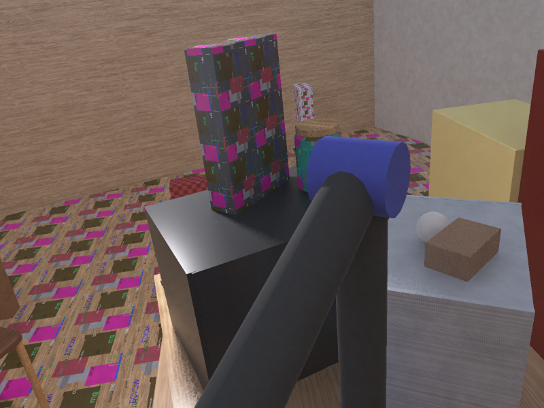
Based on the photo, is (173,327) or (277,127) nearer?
(277,127)

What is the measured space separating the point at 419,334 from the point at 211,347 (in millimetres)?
325

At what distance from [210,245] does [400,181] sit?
433 millimetres

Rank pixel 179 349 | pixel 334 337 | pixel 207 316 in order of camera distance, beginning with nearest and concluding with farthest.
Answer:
pixel 207 316
pixel 334 337
pixel 179 349

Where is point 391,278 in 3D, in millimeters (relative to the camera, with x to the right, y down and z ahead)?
(145, 90, 556)

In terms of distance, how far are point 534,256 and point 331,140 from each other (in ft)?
5.97

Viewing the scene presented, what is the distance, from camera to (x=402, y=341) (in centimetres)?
55.7

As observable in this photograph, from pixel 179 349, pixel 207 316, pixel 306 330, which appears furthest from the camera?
pixel 179 349

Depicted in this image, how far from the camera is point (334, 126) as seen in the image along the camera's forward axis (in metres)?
0.82

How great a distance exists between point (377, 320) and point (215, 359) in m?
0.41

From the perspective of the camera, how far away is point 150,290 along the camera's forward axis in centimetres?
267.4

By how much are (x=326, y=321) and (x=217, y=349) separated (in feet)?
0.67

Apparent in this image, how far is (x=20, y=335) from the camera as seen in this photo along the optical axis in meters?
1.67

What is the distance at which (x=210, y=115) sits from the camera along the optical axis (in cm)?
75.3

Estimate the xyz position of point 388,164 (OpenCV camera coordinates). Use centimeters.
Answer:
(8.1, -2.7, 31.7)

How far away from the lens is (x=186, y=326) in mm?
799

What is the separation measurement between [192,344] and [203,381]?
6.5 cm

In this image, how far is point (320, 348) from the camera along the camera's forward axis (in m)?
0.82

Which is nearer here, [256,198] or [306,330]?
[306,330]

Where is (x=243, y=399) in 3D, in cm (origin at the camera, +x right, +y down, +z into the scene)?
(-1.5, 10.1, 23.6)

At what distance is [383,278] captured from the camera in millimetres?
378

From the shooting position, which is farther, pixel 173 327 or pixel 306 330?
pixel 173 327

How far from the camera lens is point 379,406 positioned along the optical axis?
0.43 m
